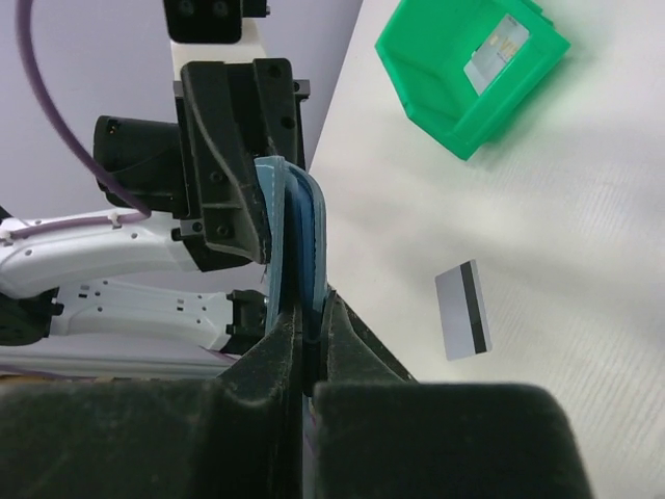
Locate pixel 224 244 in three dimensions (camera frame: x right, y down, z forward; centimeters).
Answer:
(-5.8, -0.4, 21.3)

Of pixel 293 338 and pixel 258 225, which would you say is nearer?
pixel 293 338

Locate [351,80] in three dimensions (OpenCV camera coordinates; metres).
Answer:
(0.027, -0.285, 0.678)

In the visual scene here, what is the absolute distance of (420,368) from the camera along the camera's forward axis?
1.365 feet

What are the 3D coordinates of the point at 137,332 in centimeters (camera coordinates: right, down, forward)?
(-23.3, 9.5, 47.8)

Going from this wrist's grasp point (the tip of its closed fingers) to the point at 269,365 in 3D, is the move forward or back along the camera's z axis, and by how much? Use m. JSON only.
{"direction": "back", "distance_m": 0.062}

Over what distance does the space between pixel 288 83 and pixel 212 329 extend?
0.366 m

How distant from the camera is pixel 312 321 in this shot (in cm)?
12.1

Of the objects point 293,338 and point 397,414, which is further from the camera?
point 293,338

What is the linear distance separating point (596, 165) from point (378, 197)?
11.16 inches

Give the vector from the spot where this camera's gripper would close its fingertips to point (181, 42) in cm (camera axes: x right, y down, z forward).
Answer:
(-8.1, -13.8, 7.9)

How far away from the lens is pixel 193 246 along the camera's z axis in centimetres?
35.6

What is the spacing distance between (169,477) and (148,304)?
497mm

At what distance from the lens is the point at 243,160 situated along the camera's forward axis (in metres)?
0.193

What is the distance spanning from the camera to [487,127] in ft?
1.171

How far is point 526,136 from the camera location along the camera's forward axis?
351mm

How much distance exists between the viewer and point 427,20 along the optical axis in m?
0.432

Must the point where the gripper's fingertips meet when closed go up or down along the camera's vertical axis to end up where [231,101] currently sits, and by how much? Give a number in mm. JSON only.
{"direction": "up", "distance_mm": 98}

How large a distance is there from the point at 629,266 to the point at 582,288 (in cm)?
3.3

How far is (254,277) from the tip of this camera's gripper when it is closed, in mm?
751

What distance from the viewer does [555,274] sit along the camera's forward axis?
0.306 meters

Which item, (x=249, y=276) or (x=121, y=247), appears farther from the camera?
(x=249, y=276)

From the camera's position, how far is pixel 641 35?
28.1cm

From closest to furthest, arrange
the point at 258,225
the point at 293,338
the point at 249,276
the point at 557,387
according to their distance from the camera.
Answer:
the point at 293,338 < the point at 258,225 < the point at 557,387 < the point at 249,276

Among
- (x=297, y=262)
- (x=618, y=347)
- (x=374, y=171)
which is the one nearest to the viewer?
(x=297, y=262)

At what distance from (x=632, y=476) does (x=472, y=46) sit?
39.9 centimetres

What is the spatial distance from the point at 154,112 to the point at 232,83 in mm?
544
